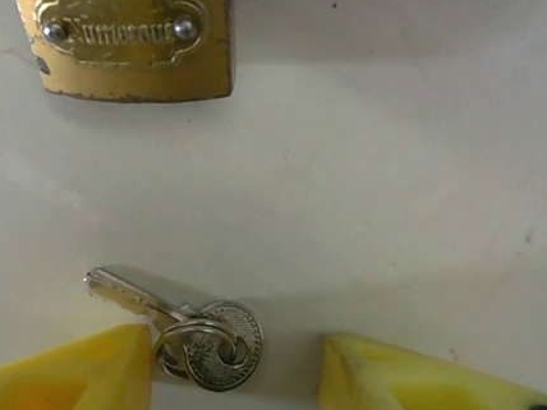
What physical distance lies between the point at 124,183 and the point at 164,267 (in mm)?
17

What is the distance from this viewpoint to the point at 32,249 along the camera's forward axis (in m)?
0.088

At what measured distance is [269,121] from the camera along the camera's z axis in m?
0.083

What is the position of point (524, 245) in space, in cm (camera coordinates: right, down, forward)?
(4.2, 0.7, 8.9)

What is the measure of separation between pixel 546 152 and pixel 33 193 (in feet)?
0.285

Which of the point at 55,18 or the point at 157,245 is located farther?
the point at 157,245

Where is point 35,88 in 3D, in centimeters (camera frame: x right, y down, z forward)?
(-4.0, -2.0, 8.0)

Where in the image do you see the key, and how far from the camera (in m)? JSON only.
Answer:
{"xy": [184, 330], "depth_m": 0.091}

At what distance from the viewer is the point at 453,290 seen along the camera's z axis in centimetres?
9.1

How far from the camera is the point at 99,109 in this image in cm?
8.2

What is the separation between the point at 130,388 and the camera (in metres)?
0.077

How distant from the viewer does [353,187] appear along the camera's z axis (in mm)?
86

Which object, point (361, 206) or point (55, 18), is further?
point (361, 206)

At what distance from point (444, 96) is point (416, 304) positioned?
3.6cm

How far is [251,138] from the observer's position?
0.084 meters

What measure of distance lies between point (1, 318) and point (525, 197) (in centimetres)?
9.6

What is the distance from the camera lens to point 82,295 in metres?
0.090
